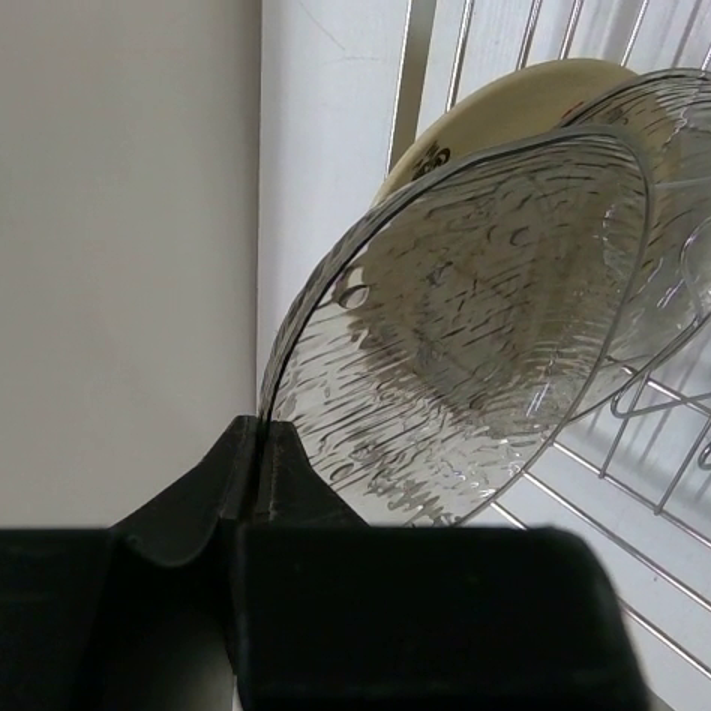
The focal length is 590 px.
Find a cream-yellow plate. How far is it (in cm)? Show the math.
Location: (525, 104)
Opposite edges: (404, 154), (618, 64)
Size in pixels = sqrt((618 - 404)^2 + (154 - 64)^2) = 232 px
Physical size: about 8.0 cm
Distance from the camera = focal length * physical size / size in pixels = 590 * 8.0 / 232 = 20.3 cm
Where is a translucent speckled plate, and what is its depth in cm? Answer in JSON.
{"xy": [438, 345], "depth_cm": 17.7}
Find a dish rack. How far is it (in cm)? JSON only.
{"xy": [662, 476], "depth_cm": 30.6}
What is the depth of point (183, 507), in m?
0.087
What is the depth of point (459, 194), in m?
0.149
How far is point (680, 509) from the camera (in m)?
0.303
